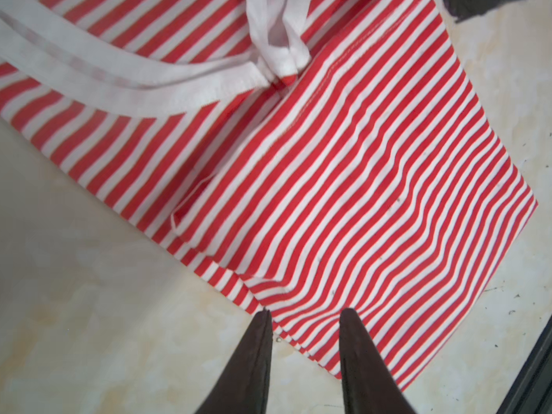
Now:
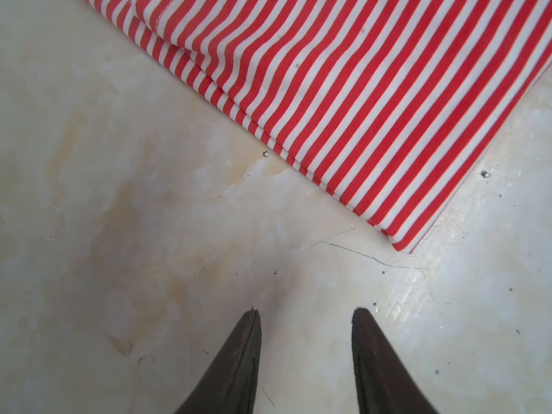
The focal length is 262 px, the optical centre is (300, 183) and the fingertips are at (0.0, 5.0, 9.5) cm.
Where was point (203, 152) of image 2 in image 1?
[215, 346]
